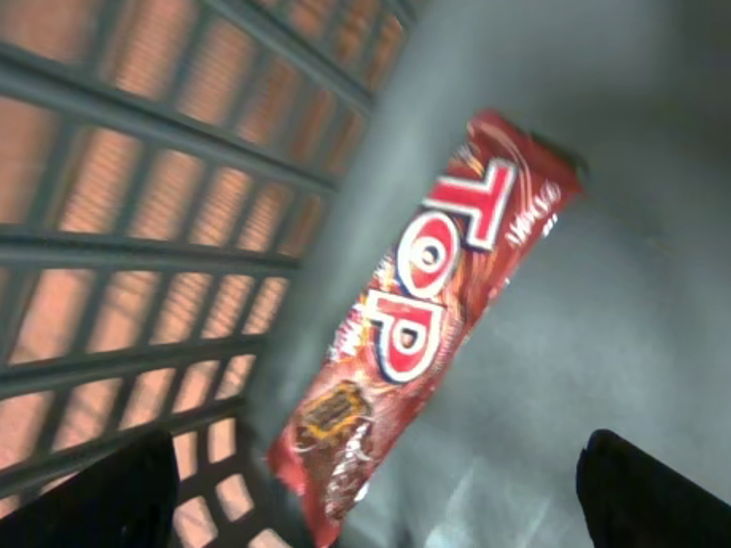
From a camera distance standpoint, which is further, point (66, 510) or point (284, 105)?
point (284, 105)

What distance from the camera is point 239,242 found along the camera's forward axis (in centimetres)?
17.8

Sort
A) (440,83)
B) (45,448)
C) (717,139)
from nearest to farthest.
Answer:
(45,448)
(717,139)
(440,83)

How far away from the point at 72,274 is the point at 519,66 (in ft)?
0.549

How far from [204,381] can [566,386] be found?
13.7 cm

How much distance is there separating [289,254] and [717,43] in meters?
0.169

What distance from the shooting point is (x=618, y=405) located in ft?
0.608

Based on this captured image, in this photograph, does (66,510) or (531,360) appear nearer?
(66,510)

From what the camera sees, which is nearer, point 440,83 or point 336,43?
point 336,43

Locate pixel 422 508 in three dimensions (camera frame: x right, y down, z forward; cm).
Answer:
(2.4, 9.7, 21.2)

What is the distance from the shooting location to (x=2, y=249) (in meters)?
0.113

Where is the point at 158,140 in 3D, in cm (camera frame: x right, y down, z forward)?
(-5.2, -3.4, 13.2)

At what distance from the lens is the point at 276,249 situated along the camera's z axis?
19.8 centimetres

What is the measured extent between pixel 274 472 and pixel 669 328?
16.8 centimetres

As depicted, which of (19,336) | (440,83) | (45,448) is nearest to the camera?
(19,336)

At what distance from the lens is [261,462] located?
234 mm

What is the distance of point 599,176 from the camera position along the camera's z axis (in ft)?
0.611

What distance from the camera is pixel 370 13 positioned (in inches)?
6.88

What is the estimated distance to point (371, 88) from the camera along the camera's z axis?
196mm

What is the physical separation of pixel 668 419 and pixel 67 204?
0.198m

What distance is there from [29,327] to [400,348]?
4.59 inches

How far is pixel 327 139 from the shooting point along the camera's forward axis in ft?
0.620

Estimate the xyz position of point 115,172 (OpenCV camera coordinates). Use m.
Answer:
(-0.061, -0.025, 0.127)
